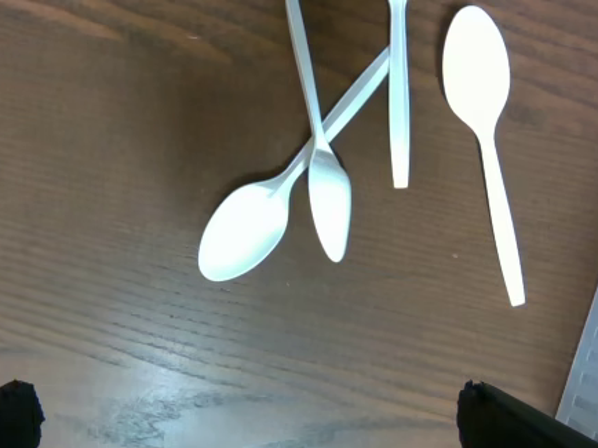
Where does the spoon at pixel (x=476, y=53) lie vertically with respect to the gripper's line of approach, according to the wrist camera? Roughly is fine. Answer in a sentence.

Move 0.06 metres up.

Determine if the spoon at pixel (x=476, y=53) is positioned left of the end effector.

no

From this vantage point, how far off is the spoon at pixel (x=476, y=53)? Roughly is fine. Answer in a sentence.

The depth is 0.24 metres.

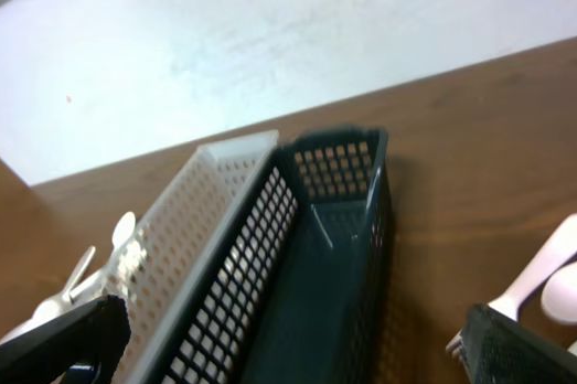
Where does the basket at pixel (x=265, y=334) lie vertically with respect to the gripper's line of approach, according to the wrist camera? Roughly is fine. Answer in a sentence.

Move 0.17 metres down.

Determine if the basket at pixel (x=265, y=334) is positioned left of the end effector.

yes

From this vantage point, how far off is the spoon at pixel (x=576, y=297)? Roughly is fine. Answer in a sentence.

The depth is 0.24 metres.

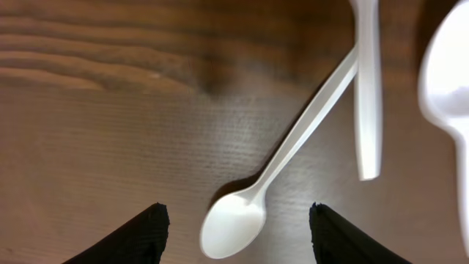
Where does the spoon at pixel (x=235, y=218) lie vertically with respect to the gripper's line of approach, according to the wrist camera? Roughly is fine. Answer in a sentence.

Move 0.05 metres down.

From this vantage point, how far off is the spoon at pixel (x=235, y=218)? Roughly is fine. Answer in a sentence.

The depth is 0.16 metres.

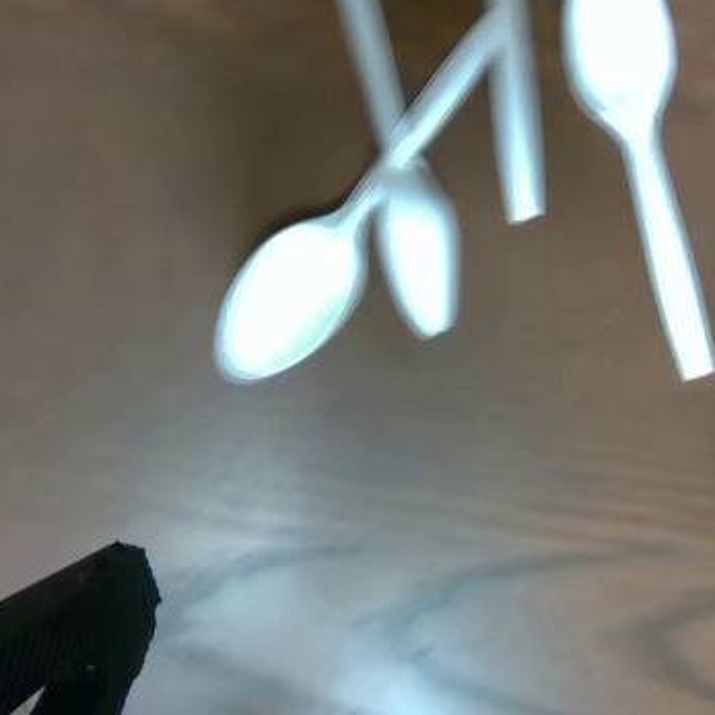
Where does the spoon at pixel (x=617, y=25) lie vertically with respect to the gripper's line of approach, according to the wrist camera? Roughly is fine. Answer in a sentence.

Move 0.07 metres up.

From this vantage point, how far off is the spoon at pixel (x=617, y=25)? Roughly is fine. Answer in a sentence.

The depth is 0.25 metres.

